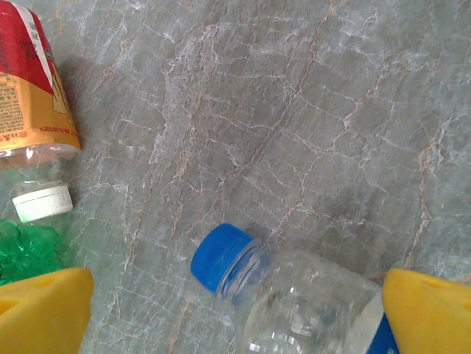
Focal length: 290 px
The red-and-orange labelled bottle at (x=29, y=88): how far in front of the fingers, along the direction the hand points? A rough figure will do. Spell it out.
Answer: eleven centimetres
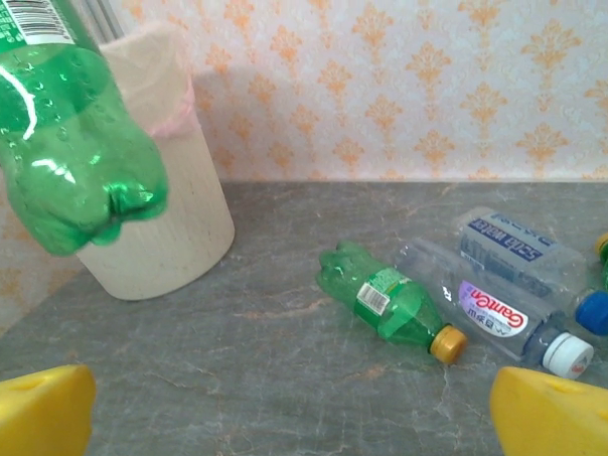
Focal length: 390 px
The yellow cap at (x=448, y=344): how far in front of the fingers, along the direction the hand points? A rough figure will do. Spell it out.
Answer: eighteen centimetres
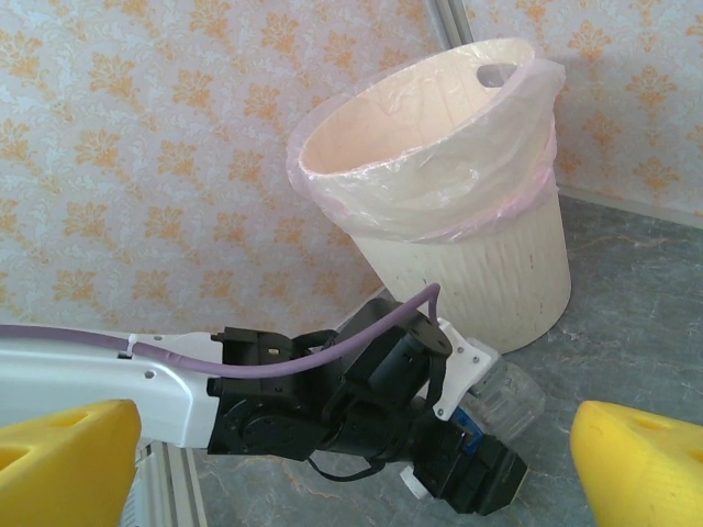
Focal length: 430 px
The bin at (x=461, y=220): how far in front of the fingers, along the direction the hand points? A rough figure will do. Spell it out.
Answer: twenty-nine centimetres
